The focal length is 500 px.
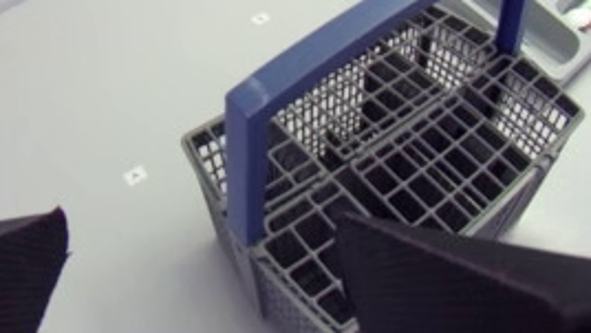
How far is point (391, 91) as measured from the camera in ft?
0.987

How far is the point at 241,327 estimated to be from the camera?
339 millimetres

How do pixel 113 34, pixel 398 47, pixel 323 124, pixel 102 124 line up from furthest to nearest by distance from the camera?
pixel 113 34
pixel 102 124
pixel 398 47
pixel 323 124

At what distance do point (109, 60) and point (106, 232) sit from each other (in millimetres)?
217

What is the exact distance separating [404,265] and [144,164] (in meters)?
0.373

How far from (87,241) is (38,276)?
1.040 feet

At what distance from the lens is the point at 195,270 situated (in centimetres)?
36.6

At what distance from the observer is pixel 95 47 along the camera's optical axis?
52.0 cm

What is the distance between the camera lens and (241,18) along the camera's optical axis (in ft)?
1.776

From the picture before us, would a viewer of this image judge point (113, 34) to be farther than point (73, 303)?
Yes

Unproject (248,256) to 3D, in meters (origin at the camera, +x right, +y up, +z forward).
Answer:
(-0.023, -0.046, 0.252)

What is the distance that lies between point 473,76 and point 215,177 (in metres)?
0.176

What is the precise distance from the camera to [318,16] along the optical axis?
1.762 feet

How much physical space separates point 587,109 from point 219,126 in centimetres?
37.8

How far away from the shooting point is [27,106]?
0.469m

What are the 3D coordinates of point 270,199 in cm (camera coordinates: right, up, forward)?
(-1.3, -1.7, 26.2)

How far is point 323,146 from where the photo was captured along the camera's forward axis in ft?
0.937

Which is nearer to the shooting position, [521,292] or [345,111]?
[521,292]

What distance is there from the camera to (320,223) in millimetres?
257

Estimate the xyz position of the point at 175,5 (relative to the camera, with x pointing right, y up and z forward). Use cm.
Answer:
(-14.1, 19.1, 56.1)

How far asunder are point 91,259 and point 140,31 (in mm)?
284

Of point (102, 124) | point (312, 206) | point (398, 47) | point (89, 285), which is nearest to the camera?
point (312, 206)

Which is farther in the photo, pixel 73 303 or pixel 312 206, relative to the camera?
pixel 73 303
